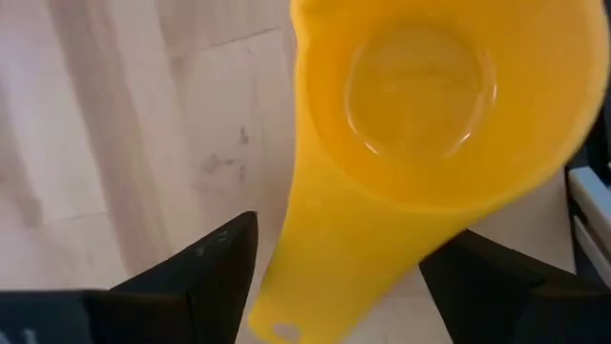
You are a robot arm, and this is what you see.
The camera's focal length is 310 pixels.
[request] Does the yellow cup located at x=451, y=86 lie on the left-hand or right-hand side of the gripper?
[reply] right
